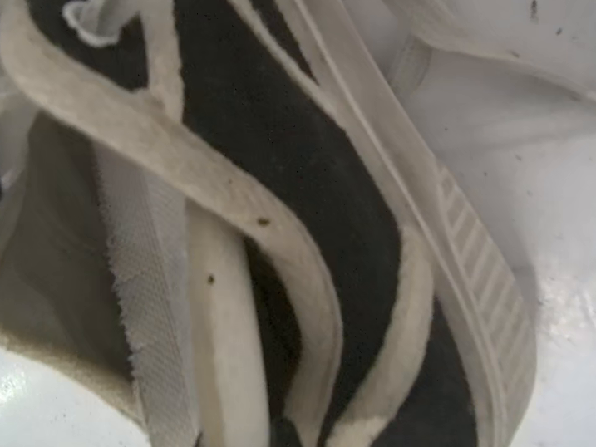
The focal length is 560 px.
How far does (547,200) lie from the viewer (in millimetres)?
145

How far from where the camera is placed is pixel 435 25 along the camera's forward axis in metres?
0.138

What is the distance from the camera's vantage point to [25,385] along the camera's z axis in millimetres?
277

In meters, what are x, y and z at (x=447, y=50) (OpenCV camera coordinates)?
(0.037, -0.041, 0.140)

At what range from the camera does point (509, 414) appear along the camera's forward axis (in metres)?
0.139

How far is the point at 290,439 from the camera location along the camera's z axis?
0.092 m

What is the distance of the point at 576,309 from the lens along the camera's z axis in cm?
15.3

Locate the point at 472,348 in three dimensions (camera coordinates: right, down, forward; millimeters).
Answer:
(37, 24, 131)

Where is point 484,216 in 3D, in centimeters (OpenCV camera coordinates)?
(4.8, -0.3, 15.3)

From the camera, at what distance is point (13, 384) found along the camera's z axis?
0.281 meters

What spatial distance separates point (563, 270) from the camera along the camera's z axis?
150 millimetres

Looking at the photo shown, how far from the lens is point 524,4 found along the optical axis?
0.130 meters
